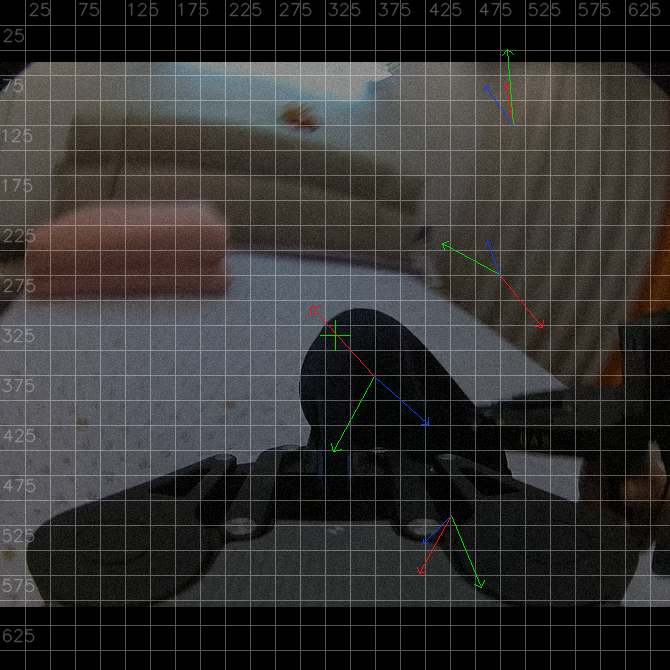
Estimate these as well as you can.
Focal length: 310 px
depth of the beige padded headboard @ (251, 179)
45.0 inches
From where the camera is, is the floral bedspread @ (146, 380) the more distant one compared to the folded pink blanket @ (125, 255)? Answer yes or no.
No
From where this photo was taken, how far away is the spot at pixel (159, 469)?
11.9 inches
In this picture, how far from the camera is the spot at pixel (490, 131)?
58.5 inches
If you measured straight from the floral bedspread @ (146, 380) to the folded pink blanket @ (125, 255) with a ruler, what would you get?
15.9 inches
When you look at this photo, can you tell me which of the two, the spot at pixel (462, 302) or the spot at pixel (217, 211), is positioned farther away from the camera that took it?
The spot at pixel (462, 302)
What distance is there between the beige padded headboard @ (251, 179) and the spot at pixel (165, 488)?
54.5 inches
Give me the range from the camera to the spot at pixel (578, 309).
48.5 inches
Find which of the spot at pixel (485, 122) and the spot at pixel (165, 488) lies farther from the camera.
The spot at pixel (485, 122)
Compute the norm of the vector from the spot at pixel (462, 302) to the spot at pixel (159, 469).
79.1 inches
